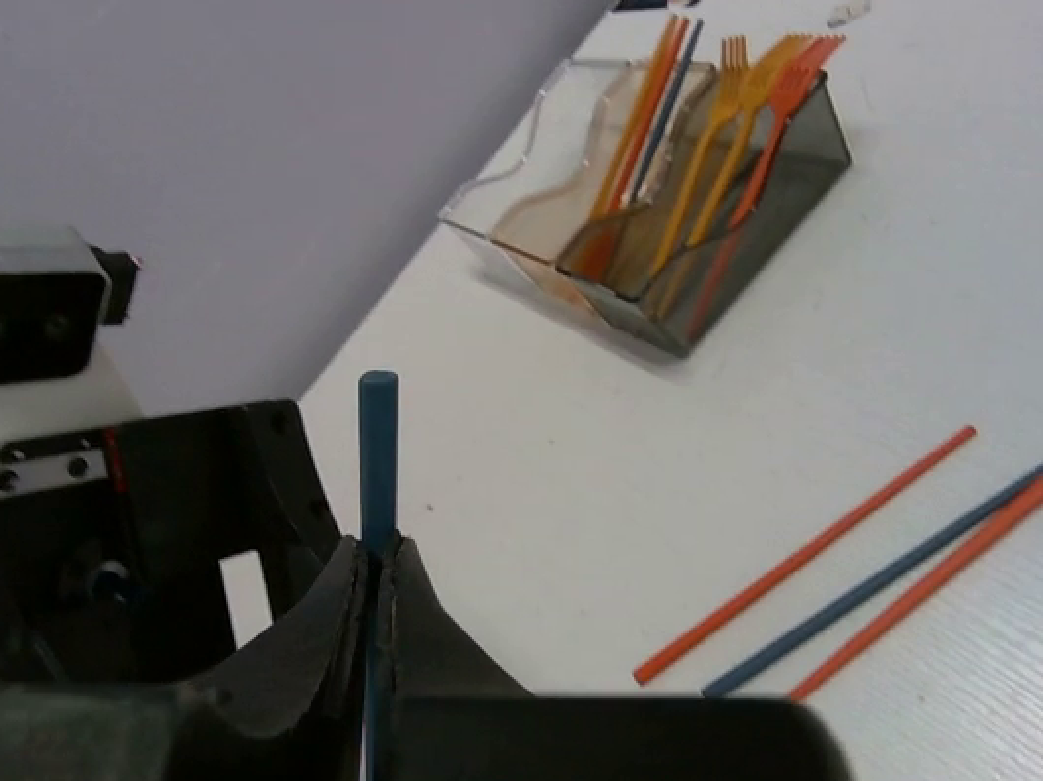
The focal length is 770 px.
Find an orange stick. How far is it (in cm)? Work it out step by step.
Pixel: (796, 559)
Endpoints: (636, 679), (974, 429)
Size in the image = √((974 − 636)² + (679 − 429)²) = 420 px
Real size ≈ 18.8 cm
Distance from the camera = focal length × real size / size in the image = 770 × 18.8 / 420 = 34.5 cm
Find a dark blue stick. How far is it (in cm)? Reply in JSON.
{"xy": [681, 67], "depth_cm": 48.8}
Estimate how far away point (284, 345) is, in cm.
76.0
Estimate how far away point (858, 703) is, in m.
0.31
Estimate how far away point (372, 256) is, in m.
0.76
